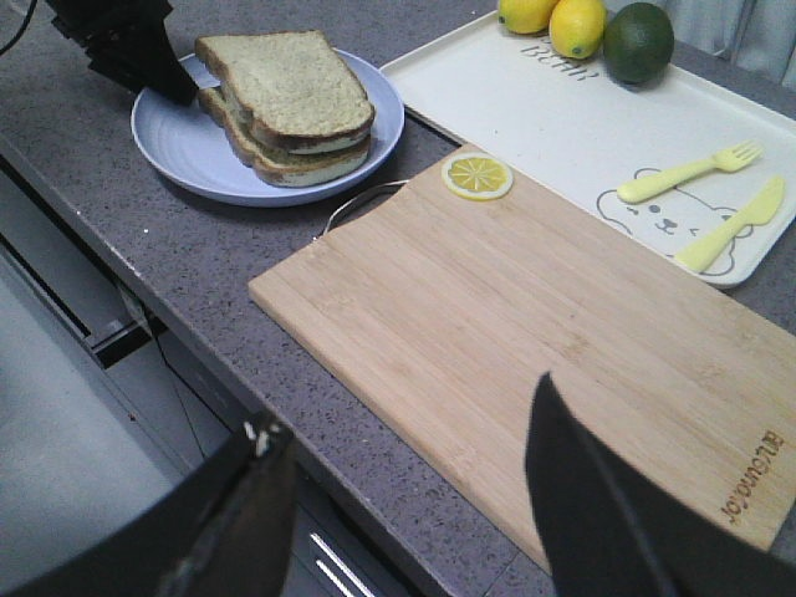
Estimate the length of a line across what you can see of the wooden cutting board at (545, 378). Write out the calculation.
True span: about 32.8 cm
Edges: (315, 242), (783, 519)
Span in pixels = sqrt((783 - 315)^2 + (519 - 242)^2) = 544 px
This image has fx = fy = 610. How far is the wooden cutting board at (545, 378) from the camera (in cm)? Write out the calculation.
Depth = focal length * true span / span in pixels = 610 * 32.8 / 544 = 36.8 cm
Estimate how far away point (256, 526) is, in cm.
9.2
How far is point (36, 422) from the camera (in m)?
1.25
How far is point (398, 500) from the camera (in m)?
0.34
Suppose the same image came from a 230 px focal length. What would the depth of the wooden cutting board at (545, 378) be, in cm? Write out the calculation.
Depth = focal length * true span / span in pixels = 230 * 32.8 / 544 = 13.9 cm
